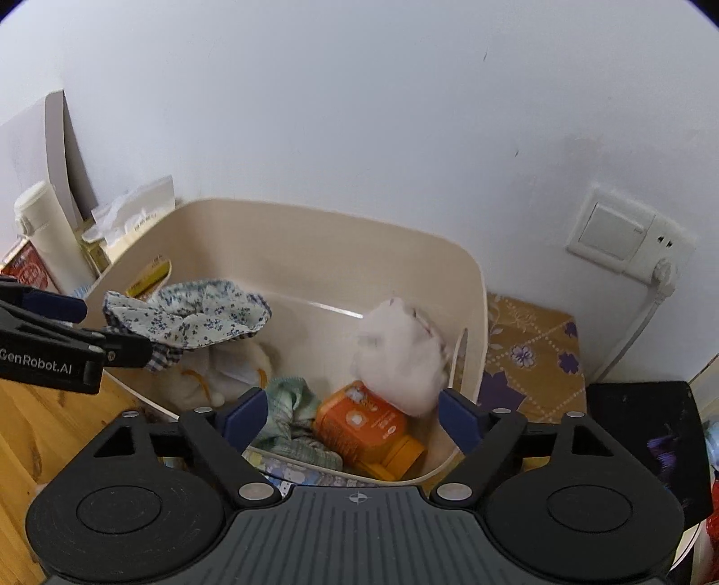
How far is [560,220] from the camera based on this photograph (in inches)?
12.16

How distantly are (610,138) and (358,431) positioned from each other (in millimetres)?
357

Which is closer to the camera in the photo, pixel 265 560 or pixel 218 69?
pixel 265 560

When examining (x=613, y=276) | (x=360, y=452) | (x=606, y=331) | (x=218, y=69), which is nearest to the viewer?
(x=360, y=452)

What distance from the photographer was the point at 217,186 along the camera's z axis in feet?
1.368

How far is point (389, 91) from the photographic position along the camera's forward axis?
0.272 metres

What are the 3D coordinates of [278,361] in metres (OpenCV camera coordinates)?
(-0.078, 0.046, 0.332)

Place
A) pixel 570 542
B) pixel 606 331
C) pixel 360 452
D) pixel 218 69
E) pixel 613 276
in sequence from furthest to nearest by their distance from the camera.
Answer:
pixel 606 331 → pixel 613 276 → pixel 218 69 → pixel 360 452 → pixel 570 542

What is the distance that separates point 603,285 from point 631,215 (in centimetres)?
10.7

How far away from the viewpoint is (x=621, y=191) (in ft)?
0.831

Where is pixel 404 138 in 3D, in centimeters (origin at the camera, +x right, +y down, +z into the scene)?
(5.0, -18.0, 30.5)

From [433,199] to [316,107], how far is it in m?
0.162

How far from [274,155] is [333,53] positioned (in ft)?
0.476

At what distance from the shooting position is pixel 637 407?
35.5 centimetres

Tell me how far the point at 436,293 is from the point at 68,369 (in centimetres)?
28.6

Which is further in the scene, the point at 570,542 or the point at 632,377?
the point at 632,377

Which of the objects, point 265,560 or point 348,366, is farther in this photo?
point 348,366

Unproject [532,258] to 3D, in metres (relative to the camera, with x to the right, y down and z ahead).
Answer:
(0.210, -0.068, 0.357)

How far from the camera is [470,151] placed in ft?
0.965

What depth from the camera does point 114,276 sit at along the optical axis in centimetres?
24.4

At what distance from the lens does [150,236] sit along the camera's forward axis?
10.95 inches

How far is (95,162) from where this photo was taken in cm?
43.7

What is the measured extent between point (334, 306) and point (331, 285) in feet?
0.092
